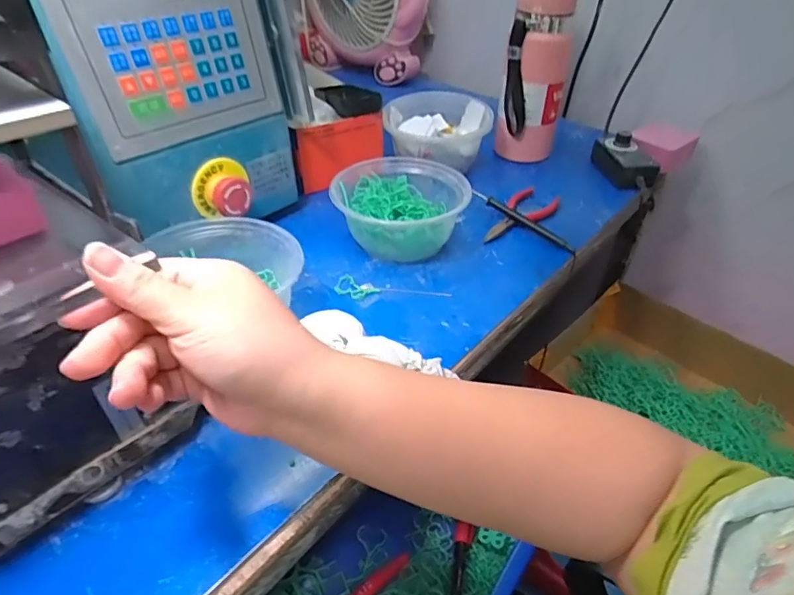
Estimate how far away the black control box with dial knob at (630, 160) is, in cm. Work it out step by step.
Edge pixels: (601, 137), (649, 187)
Real span: about 8.9 cm
Span in pixels = sqrt((649 - 601)^2 + (187 - 137)^2) = 69 px
Focal length: about 500 px
Distance = focal length * real span / span in pixels = 500 * 8.9 / 69 = 64.5 cm
